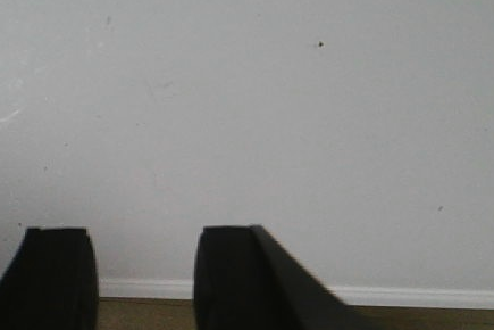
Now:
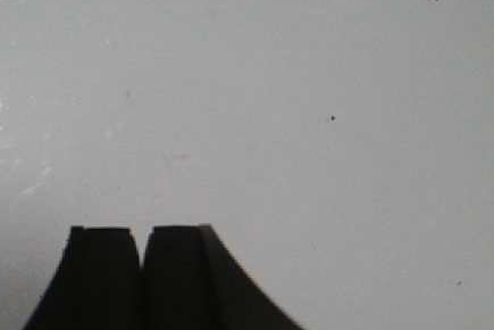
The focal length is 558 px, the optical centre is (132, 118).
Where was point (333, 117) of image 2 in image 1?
[321, 44]
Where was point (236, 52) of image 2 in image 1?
out of view
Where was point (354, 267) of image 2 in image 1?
[338, 193]
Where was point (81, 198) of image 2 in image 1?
[60, 126]
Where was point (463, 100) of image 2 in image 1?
[455, 26]
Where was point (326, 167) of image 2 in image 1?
[313, 94]
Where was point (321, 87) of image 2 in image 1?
[310, 12]
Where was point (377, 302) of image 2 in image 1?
[360, 226]
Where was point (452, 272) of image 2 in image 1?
[436, 197]
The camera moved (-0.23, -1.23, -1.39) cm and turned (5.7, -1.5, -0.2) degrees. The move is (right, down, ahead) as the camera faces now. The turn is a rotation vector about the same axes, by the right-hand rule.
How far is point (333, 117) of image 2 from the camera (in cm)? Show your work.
In image 1: (321, 44)
Lens distortion: small
Without the rotation = (321, 44) rotated by (-5.7, 1.5, 0.2) degrees = (336, 100)
Disparity in y = 100 − 117 = -17 px
Pixels from centre = 100 − 118 = -18 px
Depth = (focal length × move down − pixels from centre × move ahead) ÷ disparity = (558 × (-1.23) − (-18) × (-1.39)) ÷ (-17) = (-686.34 − 25.02) ÷ (-17) = -711.36 ÷ (-17) = 41.8 cm
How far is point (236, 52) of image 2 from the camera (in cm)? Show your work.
In image 1: out of view, so can't triangulate
Depth ≈ 43.6 cm
